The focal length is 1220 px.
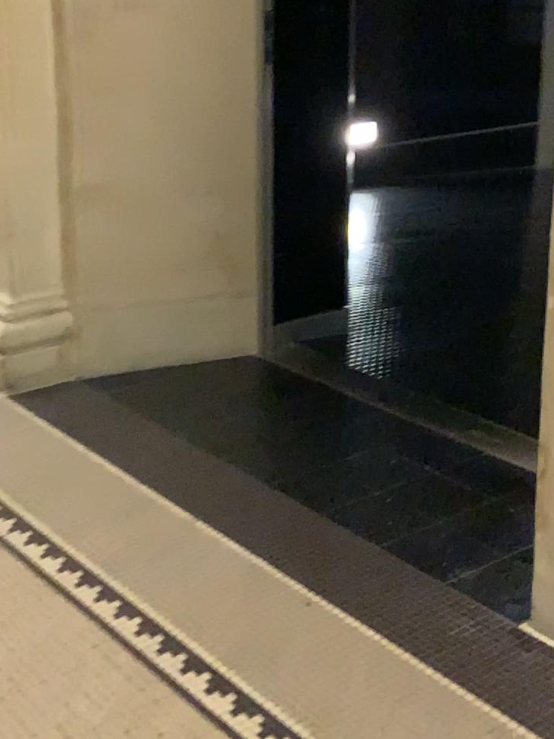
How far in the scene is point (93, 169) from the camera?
12.0 ft

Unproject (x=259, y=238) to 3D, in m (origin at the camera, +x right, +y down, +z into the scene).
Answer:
(-0.06, -0.43, 3.97)

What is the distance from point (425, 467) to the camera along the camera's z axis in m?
3.22

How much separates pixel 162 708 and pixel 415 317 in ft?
5.76

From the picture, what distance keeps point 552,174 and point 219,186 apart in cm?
177

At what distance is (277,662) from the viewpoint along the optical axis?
7.82 ft

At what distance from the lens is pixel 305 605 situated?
2.58 meters

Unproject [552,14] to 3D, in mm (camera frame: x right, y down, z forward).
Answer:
(491, -632, 2137)

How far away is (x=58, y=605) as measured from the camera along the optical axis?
8.40 feet

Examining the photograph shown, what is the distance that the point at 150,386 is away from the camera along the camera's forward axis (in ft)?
12.3

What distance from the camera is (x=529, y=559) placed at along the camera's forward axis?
8.63 ft

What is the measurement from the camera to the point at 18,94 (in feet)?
11.6

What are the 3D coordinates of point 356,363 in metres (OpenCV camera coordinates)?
(0.25, -0.02, 3.83)

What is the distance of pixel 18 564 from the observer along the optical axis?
2.71 m
